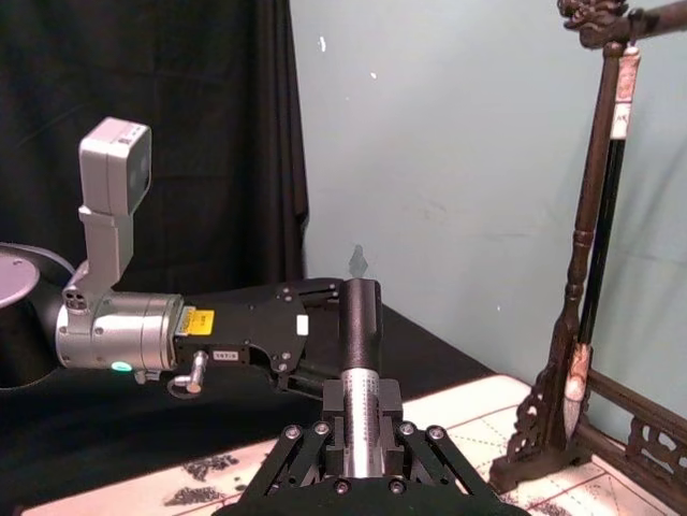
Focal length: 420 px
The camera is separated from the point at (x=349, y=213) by thirty-three inches.
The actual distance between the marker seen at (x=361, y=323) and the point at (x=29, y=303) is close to ten inches.
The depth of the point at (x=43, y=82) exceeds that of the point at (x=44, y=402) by eleven inches.
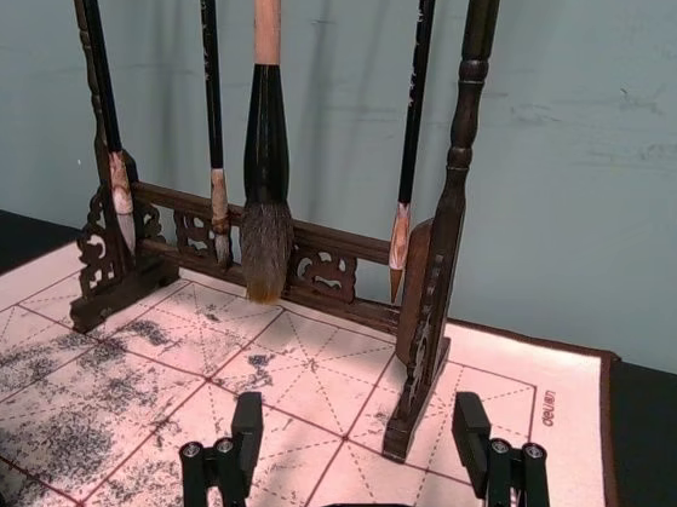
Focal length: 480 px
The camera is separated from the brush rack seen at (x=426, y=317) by ten inches.
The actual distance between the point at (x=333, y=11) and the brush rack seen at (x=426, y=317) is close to ten inches.
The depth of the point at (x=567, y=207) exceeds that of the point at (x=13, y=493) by four inches.
